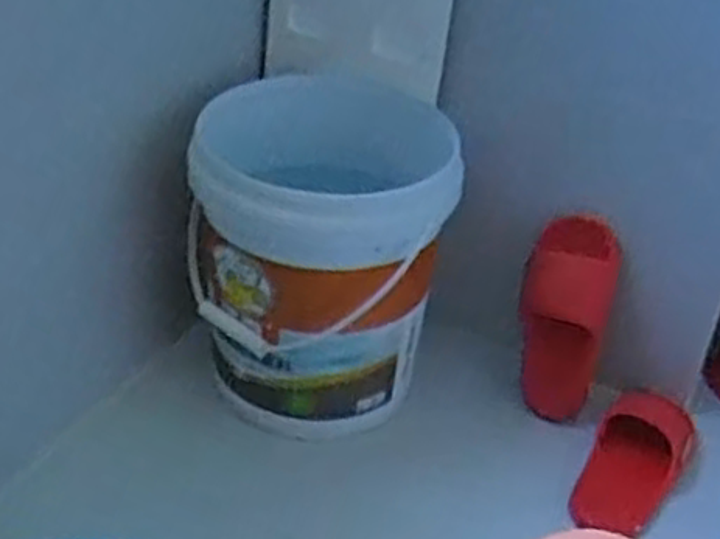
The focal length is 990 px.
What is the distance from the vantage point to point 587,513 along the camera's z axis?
118.1 centimetres

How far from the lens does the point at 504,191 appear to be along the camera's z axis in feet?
3.933

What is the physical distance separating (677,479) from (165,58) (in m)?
0.834

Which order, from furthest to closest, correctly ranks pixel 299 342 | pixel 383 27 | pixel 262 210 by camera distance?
pixel 383 27, pixel 299 342, pixel 262 210

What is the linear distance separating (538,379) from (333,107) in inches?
17.58

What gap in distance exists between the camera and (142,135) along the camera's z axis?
1.262m

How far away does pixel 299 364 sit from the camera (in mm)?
1155

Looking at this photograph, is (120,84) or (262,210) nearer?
(262,210)

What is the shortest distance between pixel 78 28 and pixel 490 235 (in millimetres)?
569

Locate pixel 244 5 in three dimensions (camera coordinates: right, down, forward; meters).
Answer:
(-0.141, -0.323, 1.225)

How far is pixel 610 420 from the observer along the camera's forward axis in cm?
123.8

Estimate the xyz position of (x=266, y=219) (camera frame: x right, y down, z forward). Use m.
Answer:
(-0.097, -0.051, 1.028)

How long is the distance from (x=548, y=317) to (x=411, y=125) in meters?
0.310

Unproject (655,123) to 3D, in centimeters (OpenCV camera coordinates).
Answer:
(36.3, -17.9, 122.5)

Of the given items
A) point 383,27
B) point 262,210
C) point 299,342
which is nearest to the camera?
point 262,210

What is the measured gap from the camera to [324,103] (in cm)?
129.4

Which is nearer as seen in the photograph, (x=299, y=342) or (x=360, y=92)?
(x=299, y=342)

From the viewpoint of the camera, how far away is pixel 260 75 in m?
1.284

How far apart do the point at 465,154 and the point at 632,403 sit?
403mm

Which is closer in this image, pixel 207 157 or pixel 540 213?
pixel 207 157

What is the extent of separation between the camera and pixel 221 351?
118.8cm

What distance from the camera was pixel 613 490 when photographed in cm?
120.1

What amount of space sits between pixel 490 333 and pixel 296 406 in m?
0.282
